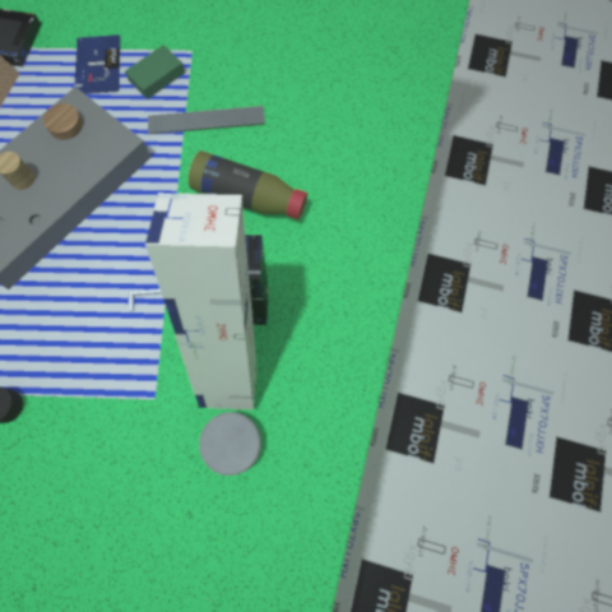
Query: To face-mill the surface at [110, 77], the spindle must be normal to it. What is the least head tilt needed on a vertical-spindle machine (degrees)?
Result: 0
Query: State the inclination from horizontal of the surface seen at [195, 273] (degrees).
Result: 71
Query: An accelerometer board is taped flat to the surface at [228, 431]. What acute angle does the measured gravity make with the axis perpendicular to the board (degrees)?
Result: 0
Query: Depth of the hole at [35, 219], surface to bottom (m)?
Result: 0.005
